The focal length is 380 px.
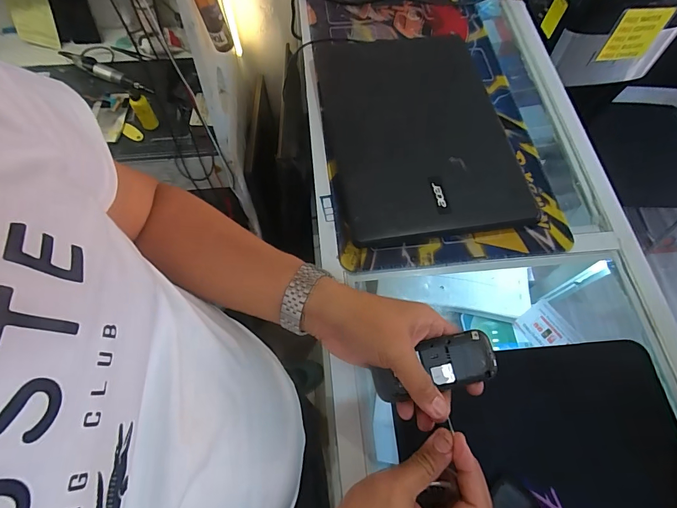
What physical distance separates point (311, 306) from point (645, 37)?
3.478 feet

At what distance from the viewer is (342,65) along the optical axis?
0.578m

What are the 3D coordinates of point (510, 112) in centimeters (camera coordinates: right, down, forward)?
(26.3, -21.6, 57.6)

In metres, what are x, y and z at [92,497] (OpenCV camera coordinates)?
(-0.123, 0.121, 0.188)

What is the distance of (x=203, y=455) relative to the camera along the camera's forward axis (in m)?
0.258

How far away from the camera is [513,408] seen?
40.8 cm

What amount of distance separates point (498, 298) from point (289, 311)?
1.424 ft

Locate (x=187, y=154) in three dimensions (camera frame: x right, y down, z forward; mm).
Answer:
(-346, -227, 864)

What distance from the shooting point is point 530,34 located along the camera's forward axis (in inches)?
27.24

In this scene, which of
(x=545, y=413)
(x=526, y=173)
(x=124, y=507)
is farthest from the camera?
(x=526, y=173)

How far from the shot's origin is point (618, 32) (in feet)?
2.799

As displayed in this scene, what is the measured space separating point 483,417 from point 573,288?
1.071 feet

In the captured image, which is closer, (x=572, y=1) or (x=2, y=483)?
(x=2, y=483)

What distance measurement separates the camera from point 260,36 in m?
1.120

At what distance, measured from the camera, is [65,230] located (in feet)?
0.646

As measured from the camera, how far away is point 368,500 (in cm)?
27.0

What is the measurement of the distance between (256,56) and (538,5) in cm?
79.1

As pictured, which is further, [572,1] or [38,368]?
[572,1]

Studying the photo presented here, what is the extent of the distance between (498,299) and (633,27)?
0.729m

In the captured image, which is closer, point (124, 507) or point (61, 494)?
point (61, 494)

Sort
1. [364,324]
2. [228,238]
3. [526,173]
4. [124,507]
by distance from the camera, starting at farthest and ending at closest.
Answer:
[526,173], [228,238], [364,324], [124,507]

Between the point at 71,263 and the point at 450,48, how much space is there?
0.598m

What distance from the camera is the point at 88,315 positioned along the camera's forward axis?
0.195m
